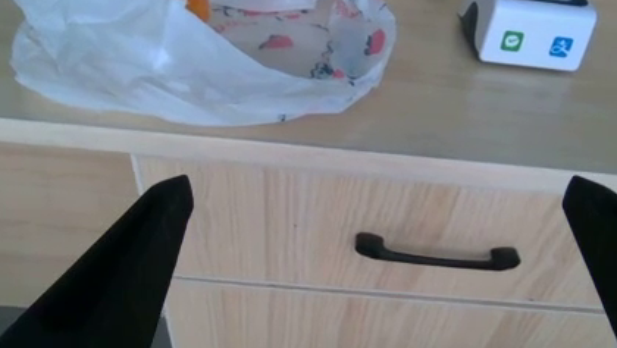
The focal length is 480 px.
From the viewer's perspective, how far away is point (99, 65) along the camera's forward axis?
266 millimetres

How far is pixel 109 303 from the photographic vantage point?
84 mm

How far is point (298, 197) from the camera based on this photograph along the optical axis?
1.143 feet

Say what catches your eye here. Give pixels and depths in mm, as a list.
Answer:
- drawers [434, 251]: 372 mm

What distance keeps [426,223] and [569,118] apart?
0.148 m

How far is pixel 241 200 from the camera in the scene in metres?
0.354

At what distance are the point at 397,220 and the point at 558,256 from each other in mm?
139

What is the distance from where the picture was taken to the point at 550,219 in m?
0.345

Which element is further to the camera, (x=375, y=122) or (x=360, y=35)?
(x=360, y=35)

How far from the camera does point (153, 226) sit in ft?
0.343

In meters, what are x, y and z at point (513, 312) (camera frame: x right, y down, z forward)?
(0.187, 0.125, 0.417)

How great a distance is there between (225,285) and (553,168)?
276 millimetres

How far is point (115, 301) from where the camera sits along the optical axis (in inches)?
3.35

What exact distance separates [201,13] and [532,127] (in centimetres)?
27.9

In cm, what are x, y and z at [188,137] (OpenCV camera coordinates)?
(-7.5, -2.3, 31.5)

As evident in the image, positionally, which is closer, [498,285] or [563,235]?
[563,235]

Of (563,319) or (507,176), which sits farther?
(563,319)

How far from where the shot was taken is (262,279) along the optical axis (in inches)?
16.08
